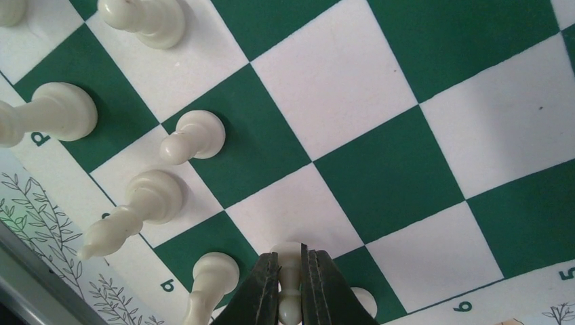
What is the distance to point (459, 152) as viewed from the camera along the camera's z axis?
3.56 inches

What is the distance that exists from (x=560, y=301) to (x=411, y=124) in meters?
0.089

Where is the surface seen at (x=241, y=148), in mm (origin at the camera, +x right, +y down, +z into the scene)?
(-16, -6, 98)

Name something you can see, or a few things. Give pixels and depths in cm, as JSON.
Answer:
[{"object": "board", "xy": [394, 177], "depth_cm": 9.6}]

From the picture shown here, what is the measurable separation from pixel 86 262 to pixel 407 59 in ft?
0.479

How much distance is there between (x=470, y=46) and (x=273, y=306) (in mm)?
88

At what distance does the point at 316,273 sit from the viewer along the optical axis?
7.6 centimetres

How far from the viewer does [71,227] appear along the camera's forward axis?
118 millimetres

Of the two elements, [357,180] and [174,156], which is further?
[357,180]

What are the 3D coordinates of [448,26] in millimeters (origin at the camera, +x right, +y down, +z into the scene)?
(44, -38, 79)

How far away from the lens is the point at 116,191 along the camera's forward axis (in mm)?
108

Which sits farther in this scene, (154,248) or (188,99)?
(154,248)

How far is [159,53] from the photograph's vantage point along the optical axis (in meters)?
0.090

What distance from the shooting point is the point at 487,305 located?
109 mm

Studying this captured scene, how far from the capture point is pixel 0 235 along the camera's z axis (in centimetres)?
14.1

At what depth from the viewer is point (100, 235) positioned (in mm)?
77

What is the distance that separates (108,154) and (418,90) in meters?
0.106
